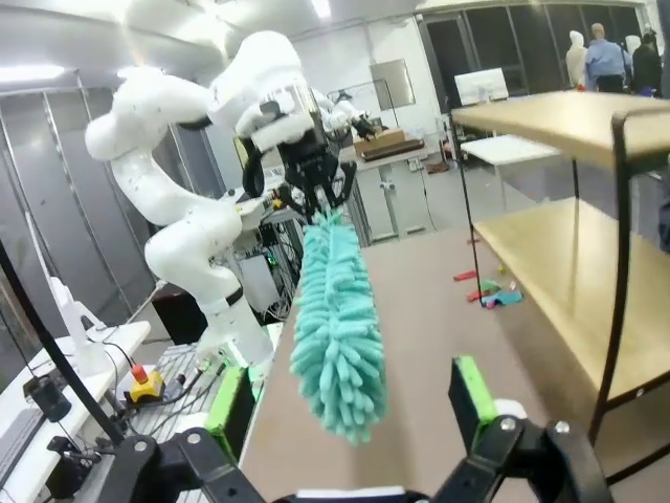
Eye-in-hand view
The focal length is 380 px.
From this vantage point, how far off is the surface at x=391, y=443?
43 centimetres.
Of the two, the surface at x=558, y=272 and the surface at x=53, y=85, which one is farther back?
The surface at x=53, y=85.
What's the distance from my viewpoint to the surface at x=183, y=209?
81 centimetres.
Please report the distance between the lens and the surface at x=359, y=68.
540 centimetres.
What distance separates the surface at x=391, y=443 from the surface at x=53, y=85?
408 centimetres.
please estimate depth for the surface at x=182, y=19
289 centimetres.
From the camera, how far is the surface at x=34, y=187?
261 centimetres.
